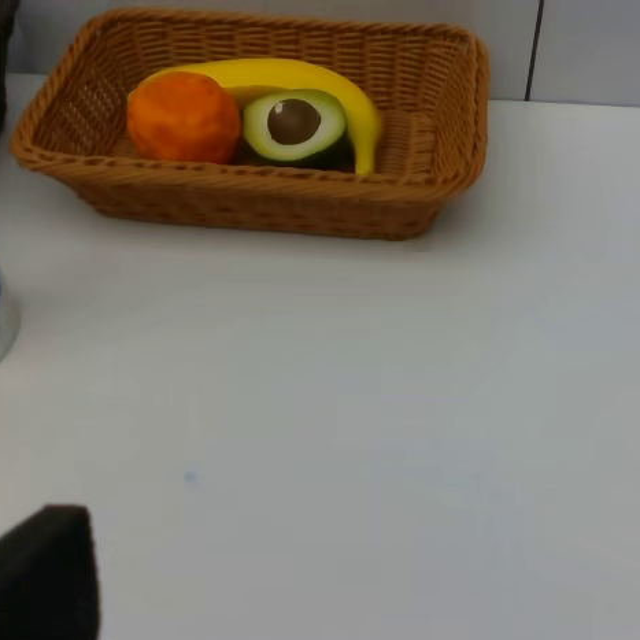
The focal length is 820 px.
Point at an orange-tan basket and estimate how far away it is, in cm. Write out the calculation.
Pixel: (251, 211)
Opposite edges: (27, 110), (486, 136)
Span in pixels = √((486 − 27)² + (136 − 110)²) = 460 px
Physical span ≈ 30.0 cm
Distance = focal length × physical span ÷ span in pixels = 820 × 30.0 ÷ 460 = 53.5 cm
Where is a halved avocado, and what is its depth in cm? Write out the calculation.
Pixel: (295, 124)
Opposite edges: (243, 128), (346, 128)
Span in pixels = 346 − 243 = 103 px
Physical span ≈ 7.3 cm
Distance = focal length × physical span ÷ span in pixels = 820 × 7.3 ÷ 103 = 58.1 cm
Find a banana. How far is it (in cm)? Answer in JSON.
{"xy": [300, 76], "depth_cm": 60.4}
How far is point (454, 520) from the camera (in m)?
0.42
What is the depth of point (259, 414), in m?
0.46
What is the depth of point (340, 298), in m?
0.53
